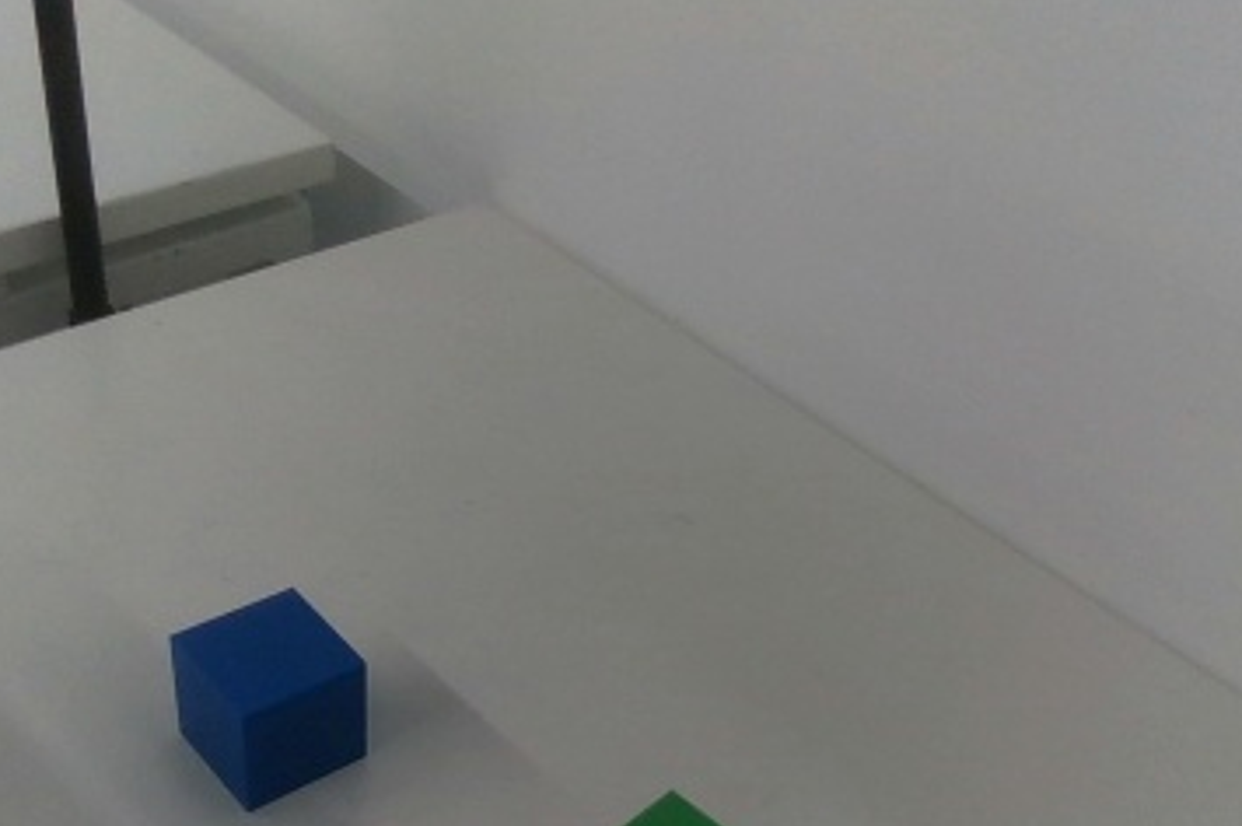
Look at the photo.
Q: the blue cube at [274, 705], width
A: Best guess: 7 centimeters.
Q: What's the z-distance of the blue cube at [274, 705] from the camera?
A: Depth: 56 centimeters.
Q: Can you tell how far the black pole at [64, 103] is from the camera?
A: Maybe 77 centimeters.
